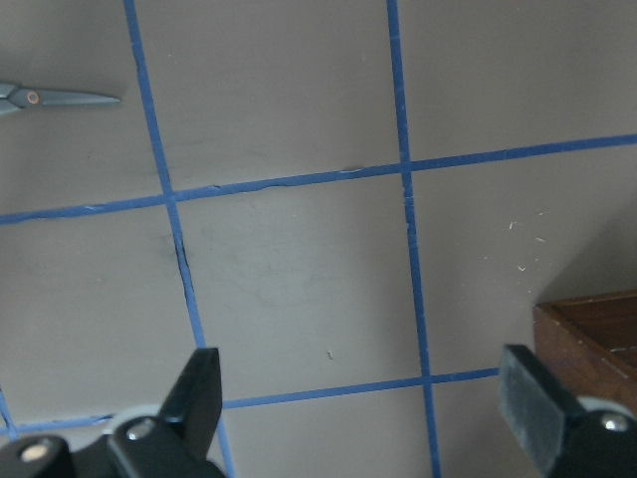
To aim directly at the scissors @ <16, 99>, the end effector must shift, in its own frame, up.
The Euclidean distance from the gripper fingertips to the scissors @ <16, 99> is 44 centimetres.
